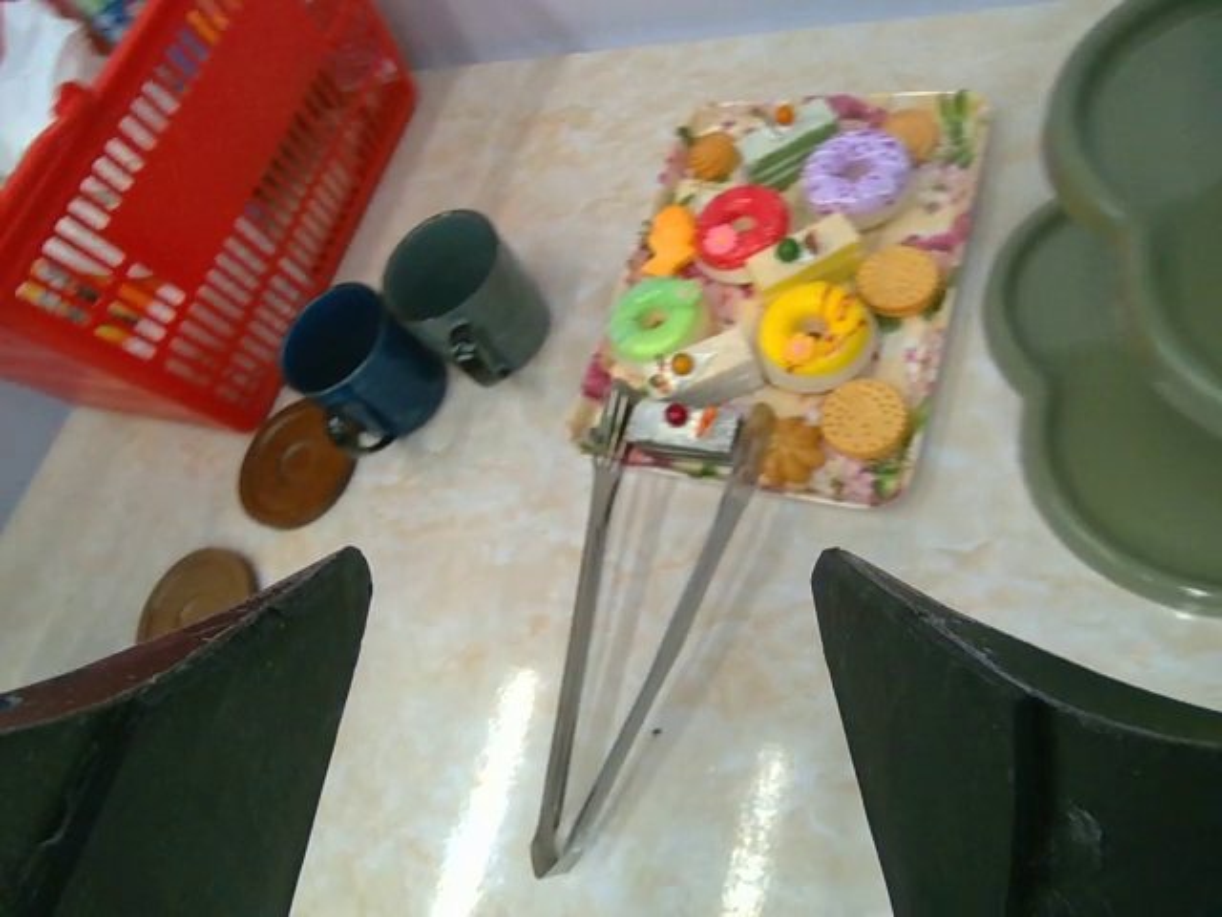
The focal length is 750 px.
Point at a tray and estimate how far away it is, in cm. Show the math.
Location: (1121, 472)
Endpoints: (1002, 252), (1208, 612)
Apparent size = sqrt((1208 - 1002)^2 + (612 - 252)^2) = 415 px
Physical size ≈ 21.3 cm
Distance = focal length * physical size / apparent size = 750 * 21.3 / 415 = 38.5 cm
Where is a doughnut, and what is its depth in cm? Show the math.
Location: (860, 176)
Endpoints: (810, 156), (905, 192)
Apparent size = sqrt((905 - 810)^2 + (192 - 156)^2) = 102 px
Physical size ≈ 6.5 cm
Distance = focal length * physical size / apparent size = 750 * 6.5 / 102 = 47.8 cm
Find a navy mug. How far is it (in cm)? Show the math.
Location: (319, 354)
Endpoints: (301, 310), (416, 431)
Apparent size = sqrt((416 - 301)^2 + (431 - 310)^2) = 167 px
Physical size ≈ 11.6 cm
Distance = focal length * physical size / apparent size = 750 * 11.6 / 167 = 52.1 cm
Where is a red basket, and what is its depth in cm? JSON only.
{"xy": [188, 201], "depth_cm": 51.4}
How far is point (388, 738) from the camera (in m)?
0.465
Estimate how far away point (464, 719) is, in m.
0.452
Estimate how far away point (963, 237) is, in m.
0.438
